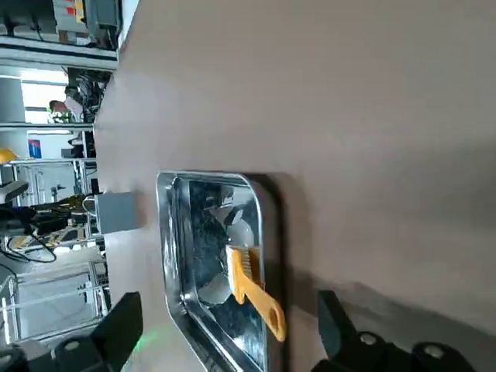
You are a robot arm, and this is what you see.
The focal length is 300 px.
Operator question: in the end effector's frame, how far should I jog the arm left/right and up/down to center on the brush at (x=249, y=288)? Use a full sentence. The gripper should go 0.9 centimetres to the right and 2.4 centimetres down.
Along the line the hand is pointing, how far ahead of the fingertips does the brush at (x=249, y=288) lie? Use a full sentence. The fingertips would draw level with the brush at (x=249, y=288) after a forward move of 5.4 centimetres.
